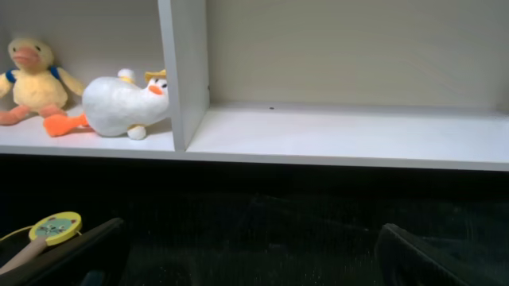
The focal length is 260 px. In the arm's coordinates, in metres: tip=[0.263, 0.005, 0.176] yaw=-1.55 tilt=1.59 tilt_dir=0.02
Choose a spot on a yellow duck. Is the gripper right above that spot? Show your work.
Yellow duck: at (33, 75)
Spot straight below the gripper: below the image
Offset right in the image ≈ -0.323 m
Offset up in the image ≈ 0.296 m
Image right, in the arm's axes = (cos(yaw), sin(yaw)) = (cos(-1.55), sin(-1.55)) = (0.021, -1.000)
Image up, in the arm's axes = (-sin(yaw), cos(yaw)) = (1.000, 0.021)
Move = offset right · image right + offset up · image up = -0.323 · (0.021, -1.000) + 0.296 · (1.000, 0.021) = (0.289, 0.329) m
Goal = tip + move = (0.263, 0.005) + (0.289, 0.329) = (0.552, 0.334) m
Length of the move = √(0.289² + 0.329²) = 0.438 m
Lined up (within 0.02 m)? 0.438 ≥ 0.02, so no
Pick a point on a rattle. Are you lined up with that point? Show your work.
Rattle: at (48, 230)
Spot straight below the gripper: below the image
Offset right in the image ≈ -0.230 m
Offset up in the image ≈ 0.132 m
Image right, in the arm's axes = (cos(yaw), sin(yaw)) = (cos(-1.55), sin(-1.55)) = (0.021, -1.000)
Image up, in the arm's axes = (-sin(yaw), cos(yaw)) = (1.000, 0.021)
Move = offset right · image right + offset up · image up = -0.230 · (0.021, -1.000) + 0.132 · (1.000, 0.021) = (0.127, 0.233) m
Goal = tip + move = (0.263, 0.005) + (0.127, 0.233) = (0.390, 0.238) m
Length of the move = √(0.127² + 0.233²) = 0.265 m
Lined up (within 0.02 m)? 0.265 ≥ 0.02, so no
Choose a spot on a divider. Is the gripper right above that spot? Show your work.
Divider: at (187, 71)
Spot straight below the gripper: below the image
Offset right in the image ≈ -0.084 m
Offset up in the image ≈ 0.241 m
Image right, in the arm's axes = (cos(yaw), sin(yaw)) = (cos(-1.55), sin(-1.55)) = (0.021, -1.000)
Image up, in the arm's axes = (-sin(yaw), cos(yaw)) = (1.000, 0.021)
Move = offset right · image right + offset up · image up = -0.084 · (0.021, -1.000) + 0.241 · (1.000, 0.021) = (0.239, 0.089) m
Goal = tip + move = (0.263, 0.005) + (0.239, 0.089) = (0.502, 0.094) m
Length of the move = √(0.239² + 0.089²) = 0.255 m
Lined up (within 0.02 m)? 0.255 ≥ 0.02, so no
